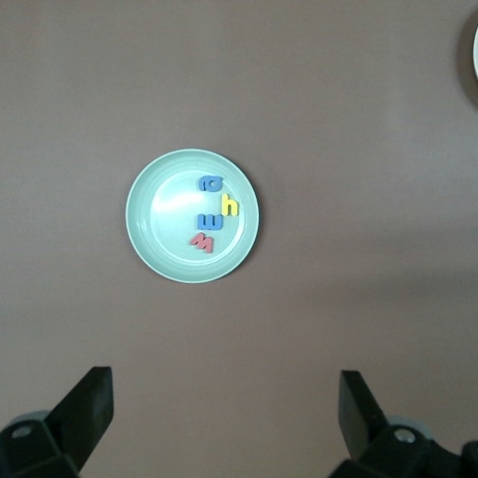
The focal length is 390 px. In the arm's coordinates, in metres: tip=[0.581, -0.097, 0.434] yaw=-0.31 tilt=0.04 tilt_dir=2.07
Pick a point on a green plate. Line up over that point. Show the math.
Green plate: pixel (186, 246)
Spot straight below the gripper: (253, 265)
Gap right in the picture ≈ -0.102 m
Gap up in the picture ≈ 0.033 m
Picture right, in the arm's axes = (cos(yaw), sin(yaw)) = (cos(-0.31), sin(-0.31)) = (0.952, -0.305)
Picture up, in the arm's axes = (-sin(yaw), cos(yaw)) = (0.305, 0.952)
Move = gap right · picture right + gap up · picture up = -0.102 · (0.952, -0.305) + 0.033 · (0.305, 0.952) = (-0.087, 0.063) m
Target = tip + move = (0.581, -0.097) + (-0.087, 0.063) = (0.494, -0.034) m
Distance to move = √((-0.087)² + 0.063²) = 0.107 m
Lined up before moving (within 0.02 m)? 0.107 ≥ 0.02, so no
